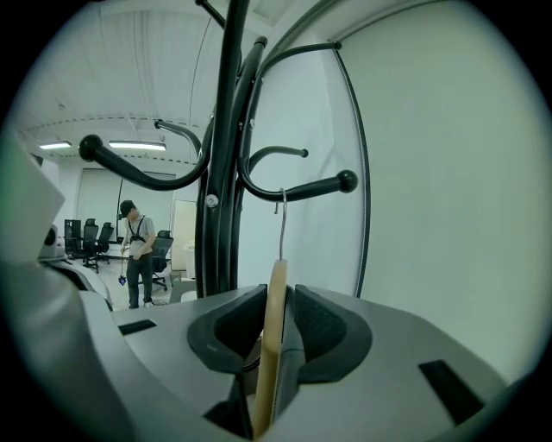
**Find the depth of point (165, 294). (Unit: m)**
2.41 m

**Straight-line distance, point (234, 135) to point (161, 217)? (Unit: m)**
4.48 m

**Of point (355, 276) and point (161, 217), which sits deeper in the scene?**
Point (161, 217)

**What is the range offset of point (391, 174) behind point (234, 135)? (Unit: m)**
0.20 m

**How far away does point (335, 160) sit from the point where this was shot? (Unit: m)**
0.32 m

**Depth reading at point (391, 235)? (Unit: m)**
0.32 m

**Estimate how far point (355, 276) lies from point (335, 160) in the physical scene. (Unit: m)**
0.39 m

